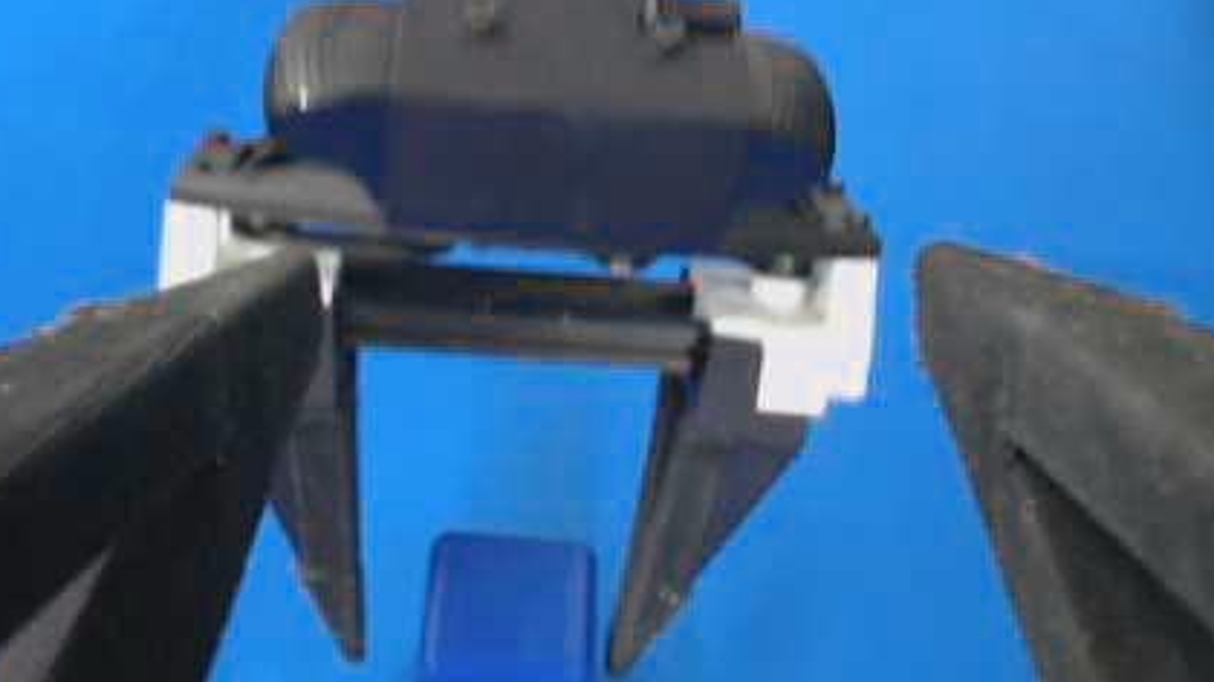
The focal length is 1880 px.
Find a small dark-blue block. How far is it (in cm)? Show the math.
Location: (504, 651)
Endpoints: (420, 648), (592, 665)
Size in pixels = √((592 - 420)² + (665 - 648)²) = 173 px
Physical size ≈ 3.8 cm
Distance from the camera = focal length · physical size / size in pixels = 1880 · 3.8 / 173 = 41.3 cm
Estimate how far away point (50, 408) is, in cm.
10.1
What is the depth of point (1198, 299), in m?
0.608
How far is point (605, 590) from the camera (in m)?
0.481
